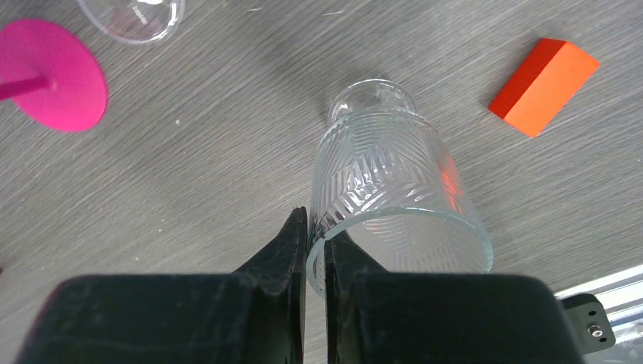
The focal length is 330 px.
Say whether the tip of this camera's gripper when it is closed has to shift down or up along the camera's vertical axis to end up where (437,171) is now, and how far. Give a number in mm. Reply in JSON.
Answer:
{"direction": "up", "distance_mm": 22}

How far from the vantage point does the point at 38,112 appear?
0.234 m

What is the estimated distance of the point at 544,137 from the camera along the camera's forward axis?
225mm

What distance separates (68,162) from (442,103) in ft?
0.933

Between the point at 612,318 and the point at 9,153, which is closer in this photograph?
the point at 9,153

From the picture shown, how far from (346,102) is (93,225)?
0.795ft

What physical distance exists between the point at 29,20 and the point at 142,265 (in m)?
0.204

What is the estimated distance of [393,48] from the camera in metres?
0.204

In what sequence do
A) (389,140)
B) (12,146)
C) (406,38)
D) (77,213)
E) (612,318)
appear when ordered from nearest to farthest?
(389,140) → (406,38) → (12,146) → (77,213) → (612,318)

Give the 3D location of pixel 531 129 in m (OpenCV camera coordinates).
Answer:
(0.126, -0.033, 0.197)

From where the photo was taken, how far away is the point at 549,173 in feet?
0.777

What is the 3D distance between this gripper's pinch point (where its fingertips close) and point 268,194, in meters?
0.116

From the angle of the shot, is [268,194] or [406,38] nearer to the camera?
[406,38]

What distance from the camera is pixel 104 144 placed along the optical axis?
24.6 cm

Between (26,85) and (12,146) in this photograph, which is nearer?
(26,85)

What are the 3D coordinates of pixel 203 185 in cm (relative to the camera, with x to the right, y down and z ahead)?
(-9.4, 0.2, 25.8)

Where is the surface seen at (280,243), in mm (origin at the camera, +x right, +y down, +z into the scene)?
(-14, 19, 104)

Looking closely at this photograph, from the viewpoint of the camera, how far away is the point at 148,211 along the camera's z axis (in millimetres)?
272

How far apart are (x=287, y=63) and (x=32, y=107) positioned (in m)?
0.188

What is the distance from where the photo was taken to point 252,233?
0.277 metres

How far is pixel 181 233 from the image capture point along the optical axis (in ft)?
0.922

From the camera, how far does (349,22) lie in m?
0.199

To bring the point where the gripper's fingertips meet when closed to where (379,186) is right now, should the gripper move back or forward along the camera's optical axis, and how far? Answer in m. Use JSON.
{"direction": "back", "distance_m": 0.033}

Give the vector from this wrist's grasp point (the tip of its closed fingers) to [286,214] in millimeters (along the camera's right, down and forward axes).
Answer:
(-27, 8, 116)

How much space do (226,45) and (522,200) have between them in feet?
0.788

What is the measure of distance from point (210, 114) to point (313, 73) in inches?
3.10

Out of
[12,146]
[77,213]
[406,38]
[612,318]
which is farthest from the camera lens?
[612,318]
